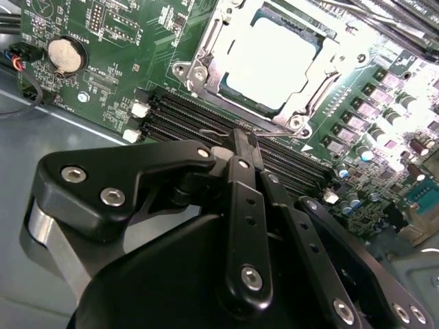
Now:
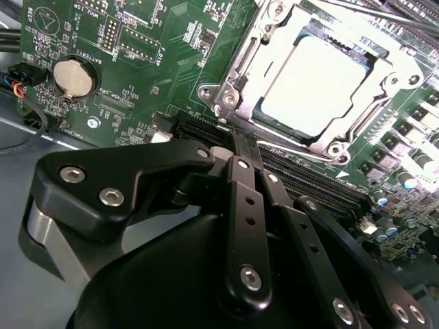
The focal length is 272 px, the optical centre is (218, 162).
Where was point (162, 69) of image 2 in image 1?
[142, 48]
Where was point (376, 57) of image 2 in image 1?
[324, 37]
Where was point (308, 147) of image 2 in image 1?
[271, 120]
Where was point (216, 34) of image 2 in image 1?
[186, 17]
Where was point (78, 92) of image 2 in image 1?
[69, 68]
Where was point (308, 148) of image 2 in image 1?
[271, 121]
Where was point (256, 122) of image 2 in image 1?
[224, 96]
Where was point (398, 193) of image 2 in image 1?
[359, 167]
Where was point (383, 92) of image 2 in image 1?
[334, 68]
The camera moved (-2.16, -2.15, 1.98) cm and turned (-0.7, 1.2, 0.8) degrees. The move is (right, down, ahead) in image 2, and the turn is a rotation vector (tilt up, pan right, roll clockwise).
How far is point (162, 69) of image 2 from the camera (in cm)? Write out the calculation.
Same point in image 1: (142, 48)
Lens distortion: small
Corrected for the turn = (142, 48) rotated by (0.7, -1.2, -0.8) degrees = (134, 44)
Disparity in x = 134 - 162 = -28 px
Pixels from centre = 134 - 218 = -84 px
Depth = (focal length * move right - pixels from centre * move ahead) / disparity = (272 * (-2.16) - (-84) * 1.98) / (-28) = (-587.52 - (-166.32)) / (-28) = -421.2 / (-28) = 15.0 cm
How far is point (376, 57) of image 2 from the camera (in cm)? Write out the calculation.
Same point in image 1: (324, 37)
Lens distortion: small
Corrected for the turn = (324, 37) rotated by (0.7, -1.2, -0.8) degrees = (316, 33)
Disparity in x = 316 - 376 = -60 px
Pixels from centre = 316 - 218 = 98 px
Depth = (focal length * move right - pixels from centre * move ahead) / disparity = (272 * (-2.16) - 98 * 1.98) / (-60) = (-587.52 - 194.04) / (-60) = -781.56 / (-60) = 13.0 cm
